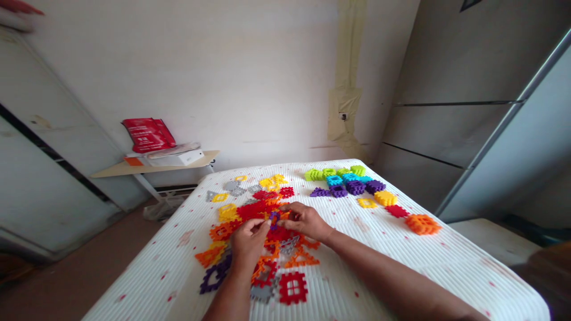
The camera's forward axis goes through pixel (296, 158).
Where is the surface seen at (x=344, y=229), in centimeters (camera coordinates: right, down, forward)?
(13.2, 25.9, 38.6)

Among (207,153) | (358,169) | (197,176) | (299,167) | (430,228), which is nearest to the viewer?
(430,228)

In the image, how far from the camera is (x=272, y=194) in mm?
536

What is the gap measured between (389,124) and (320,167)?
0.71 metres

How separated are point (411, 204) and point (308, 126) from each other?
1.16 m

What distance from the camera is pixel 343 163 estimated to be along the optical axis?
30.21 inches

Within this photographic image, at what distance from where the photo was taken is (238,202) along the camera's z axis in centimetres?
52.4

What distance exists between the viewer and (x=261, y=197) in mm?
526

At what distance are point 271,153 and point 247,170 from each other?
0.81 metres

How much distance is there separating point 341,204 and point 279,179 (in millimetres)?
295

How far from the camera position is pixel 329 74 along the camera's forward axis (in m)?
1.13

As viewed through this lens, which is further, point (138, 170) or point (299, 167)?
point (138, 170)

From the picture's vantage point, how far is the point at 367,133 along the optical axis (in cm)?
140.0

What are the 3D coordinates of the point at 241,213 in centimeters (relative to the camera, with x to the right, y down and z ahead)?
(-17.8, 23.2, 45.1)

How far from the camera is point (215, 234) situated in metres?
0.37

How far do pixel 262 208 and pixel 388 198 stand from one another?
409 mm

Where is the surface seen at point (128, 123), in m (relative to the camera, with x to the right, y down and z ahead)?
(-1.275, -0.353, 1.064)

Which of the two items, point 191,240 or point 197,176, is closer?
point 191,240

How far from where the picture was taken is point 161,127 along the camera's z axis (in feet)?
3.90

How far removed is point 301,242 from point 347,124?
4.291 feet

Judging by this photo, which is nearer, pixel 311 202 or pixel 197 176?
pixel 311 202

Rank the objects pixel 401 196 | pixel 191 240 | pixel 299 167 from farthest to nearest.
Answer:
pixel 299 167
pixel 401 196
pixel 191 240

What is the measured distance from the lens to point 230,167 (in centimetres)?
155.6
